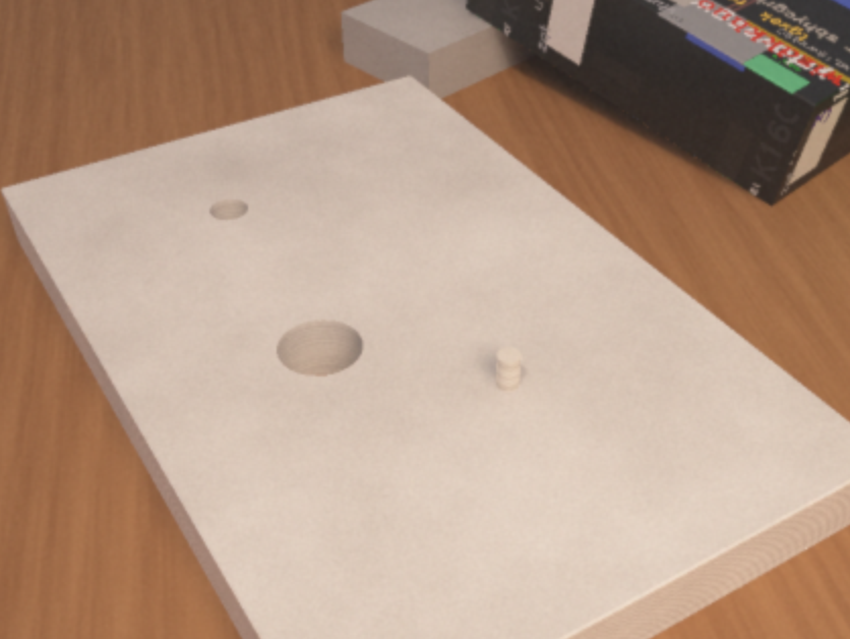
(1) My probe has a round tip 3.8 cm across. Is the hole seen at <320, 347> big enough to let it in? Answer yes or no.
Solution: no
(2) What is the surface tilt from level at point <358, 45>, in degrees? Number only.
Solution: 90
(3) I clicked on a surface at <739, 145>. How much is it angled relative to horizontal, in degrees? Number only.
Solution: 90
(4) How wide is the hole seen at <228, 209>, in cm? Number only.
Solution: 1.1
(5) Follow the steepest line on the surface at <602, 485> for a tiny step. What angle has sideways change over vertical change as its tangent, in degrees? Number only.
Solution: 90
